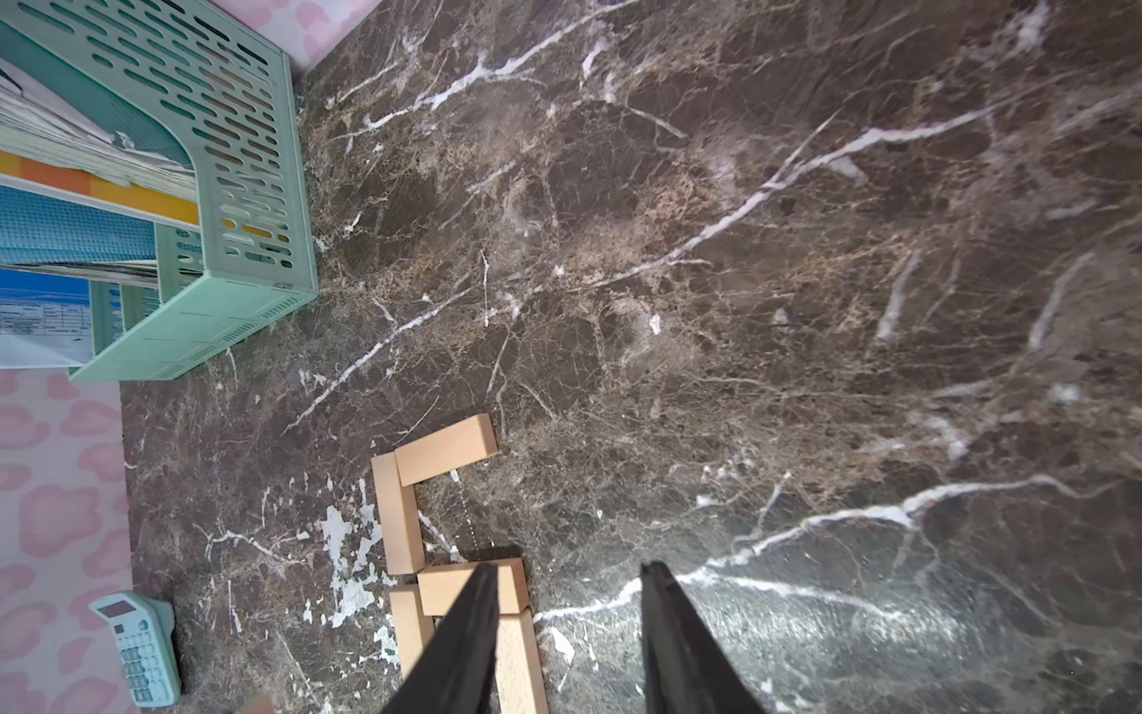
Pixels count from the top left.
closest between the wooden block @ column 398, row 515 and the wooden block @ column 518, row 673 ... wooden block @ column 518, row 673
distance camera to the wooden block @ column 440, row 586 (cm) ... 29.9
